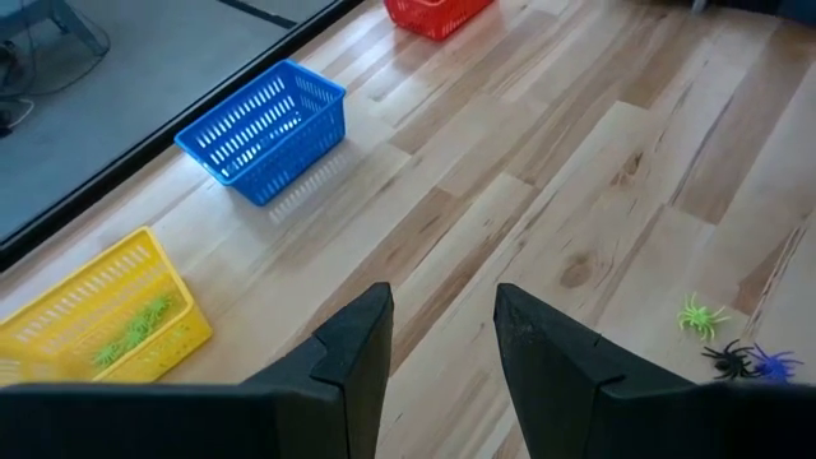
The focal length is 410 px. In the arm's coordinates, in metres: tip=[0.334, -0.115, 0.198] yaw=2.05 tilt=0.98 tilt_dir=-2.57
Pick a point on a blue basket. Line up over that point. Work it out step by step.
Blue basket: at (273, 128)
Spot straight below the gripper: (470, 441)
Error right in the picture ≈ -0.204 m
Error up in the picture ≈ 0.341 m
Picture right, in the arm's axes = (cos(yaw), sin(yaw)) = (cos(2.05), sin(2.05)) = (-0.461, 0.887)
Picture up, in the arm's axes = (-sin(yaw), cos(yaw)) = (-0.887, -0.461)
Move = error right × picture right + error up × picture up = -0.204 × (-0.461, 0.887) + 0.341 × (-0.887, -0.461) = (-0.208, -0.338) m
Target = tip + move = (0.334, -0.115) + (-0.208, -0.338) = (0.126, -0.453) m
Distance to move = √((-0.208)² + (-0.338)²) = 0.397 m
Lined up before moving (within 0.02 m)? 0.397 ≥ 0.02, so no
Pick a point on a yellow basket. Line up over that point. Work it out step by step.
Yellow basket: at (58, 332)
Spot straight below the gripper: (470, 441)
Error right in the picture ≈ -0.345 m
Error up in the picture ≈ 0.089 m
Picture right, in the arm's axes = (cos(yaw), sin(yaw)) = (cos(2.05), sin(2.05)) = (-0.461, 0.887)
Picture up, in the arm's axes = (-sin(yaw), cos(yaw)) = (-0.887, -0.461)
Move = error right × picture right + error up × picture up = -0.345 × (-0.461, 0.887) + 0.089 × (-0.887, -0.461) = (0.080, -0.347) m
Target = tip + move = (0.334, -0.115) + (0.080, -0.347) = (0.414, -0.462) m
Distance to move = √(0.080² + (-0.347)²) = 0.356 m
Lined up before moving (within 0.02 m)? 0.356 ≥ 0.02, so no
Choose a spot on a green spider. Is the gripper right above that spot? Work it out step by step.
Green spider: at (695, 316)
Spot straight below the gripper: (470, 441)
Error right in the picture ≈ 0.168 m
Error up in the picture ≈ 0.075 m
Picture right, in the arm's axes = (cos(yaw), sin(yaw)) = (cos(2.05), sin(2.05)) = (-0.461, 0.887)
Picture up, in the arm's axes = (-sin(yaw), cos(yaw)) = (-0.887, -0.461)
Move = error right × picture right + error up × picture up = 0.168 × (-0.461, 0.887) + 0.075 × (-0.887, -0.461) = (-0.144, 0.114) m
Target = tip + move = (0.334, -0.115) + (-0.144, 0.114) = (0.190, -0.001) m
Distance to move = √((-0.144)² + 0.114²) = 0.184 m
Lined up (within 0.02 m)? 0.184 ≥ 0.02, so no
